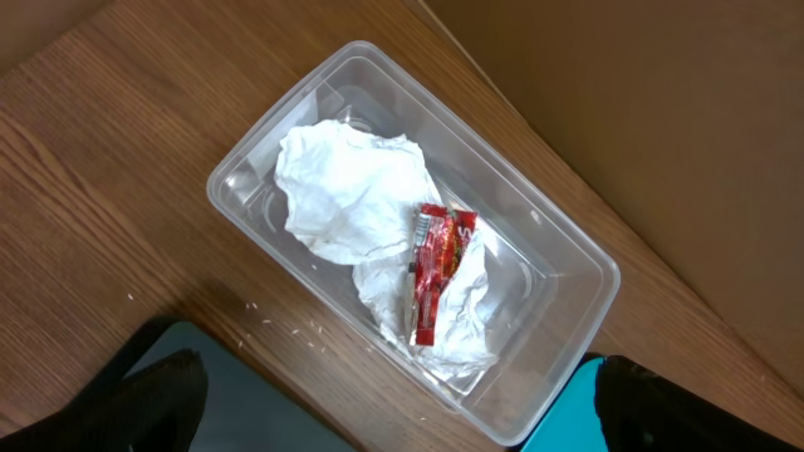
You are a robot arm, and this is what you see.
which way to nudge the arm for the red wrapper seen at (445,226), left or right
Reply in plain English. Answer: Aligning the TCP with the red wrapper seen at (445,226) requires a shift to the right.
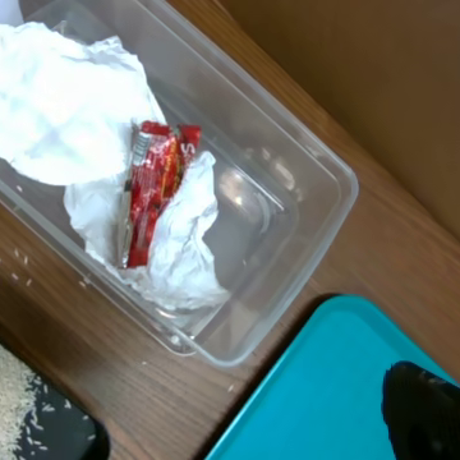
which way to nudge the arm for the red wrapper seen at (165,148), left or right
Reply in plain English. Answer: Aligning the TCP with the red wrapper seen at (165,148) requires a shift to the left.
